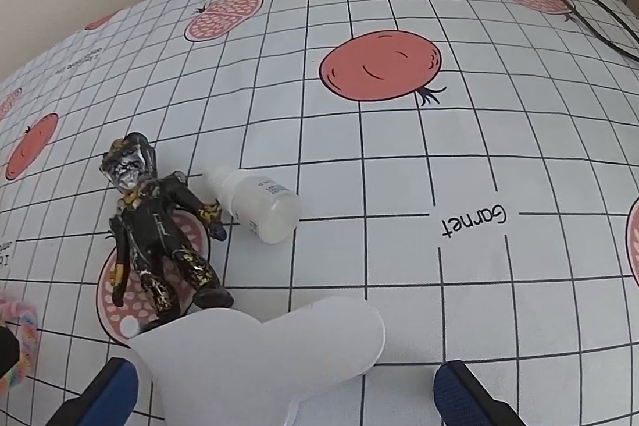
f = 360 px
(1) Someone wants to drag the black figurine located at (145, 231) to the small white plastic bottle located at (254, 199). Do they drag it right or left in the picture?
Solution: Right.
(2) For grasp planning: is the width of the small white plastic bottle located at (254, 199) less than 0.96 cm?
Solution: Nope.
